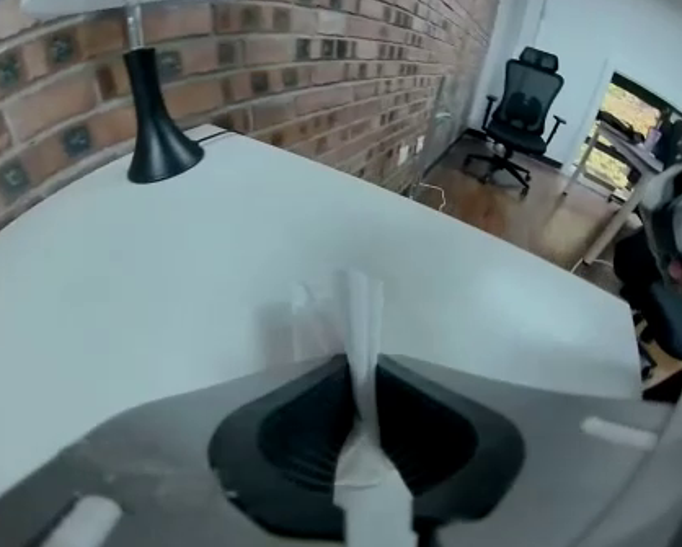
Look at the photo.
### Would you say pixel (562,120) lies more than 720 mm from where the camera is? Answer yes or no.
yes

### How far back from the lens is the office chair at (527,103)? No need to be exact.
1393 mm

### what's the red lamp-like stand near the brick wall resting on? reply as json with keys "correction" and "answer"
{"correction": "the stand is black, not red", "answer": "a white tabletop"}

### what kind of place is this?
it looks like an office or workspace with a brick wall and a wooden floor.

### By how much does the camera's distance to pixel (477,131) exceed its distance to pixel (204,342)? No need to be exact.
2163 mm

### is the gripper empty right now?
no, it's holding something thin and white that looks like a tissue.

